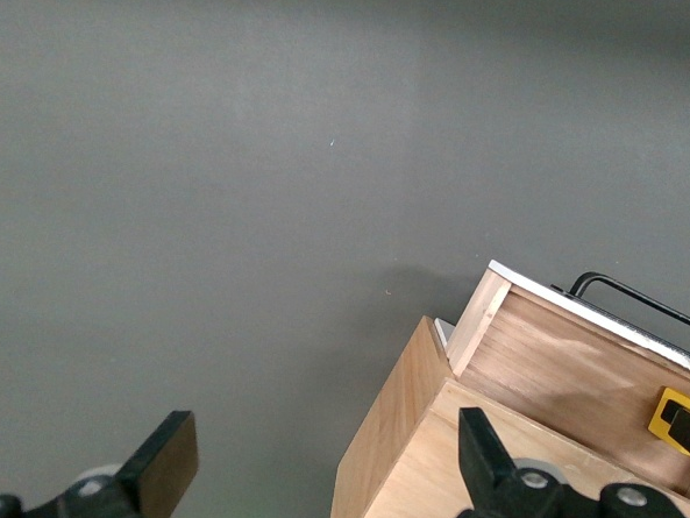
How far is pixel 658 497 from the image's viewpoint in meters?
0.093

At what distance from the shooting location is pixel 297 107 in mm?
567

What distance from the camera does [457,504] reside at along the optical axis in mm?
407

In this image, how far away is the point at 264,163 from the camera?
0.582 meters

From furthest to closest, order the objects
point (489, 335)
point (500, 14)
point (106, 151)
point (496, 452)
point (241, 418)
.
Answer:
point (241, 418)
point (106, 151)
point (500, 14)
point (489, 335)
point (496, 452)

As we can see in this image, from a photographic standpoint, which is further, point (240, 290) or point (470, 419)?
point (240, 290)

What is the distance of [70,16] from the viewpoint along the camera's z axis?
0.571 m

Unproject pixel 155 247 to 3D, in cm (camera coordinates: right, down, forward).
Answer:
(-25.4, -1.5, 61.0)

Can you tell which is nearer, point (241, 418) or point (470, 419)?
point (470, 419)

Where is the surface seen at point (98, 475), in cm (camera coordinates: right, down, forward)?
(-6.0, 5.3, 11.0)

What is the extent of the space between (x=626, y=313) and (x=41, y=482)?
87.7 cm

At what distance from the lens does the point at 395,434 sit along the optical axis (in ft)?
1.500

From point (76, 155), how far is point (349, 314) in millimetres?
416

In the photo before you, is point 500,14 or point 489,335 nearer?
point 489,335

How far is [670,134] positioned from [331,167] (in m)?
0.418

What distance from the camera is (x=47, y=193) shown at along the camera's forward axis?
610 millimetres

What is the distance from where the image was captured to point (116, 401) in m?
0.652

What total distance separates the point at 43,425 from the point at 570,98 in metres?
0.852

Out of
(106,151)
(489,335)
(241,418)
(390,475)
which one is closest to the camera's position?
(390,475)

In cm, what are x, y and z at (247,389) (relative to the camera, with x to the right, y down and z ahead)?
(-13.7, 18.4, 63.3)

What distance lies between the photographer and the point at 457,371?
42.4cm

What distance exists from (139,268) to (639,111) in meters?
0.669

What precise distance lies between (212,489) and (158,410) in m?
0.144
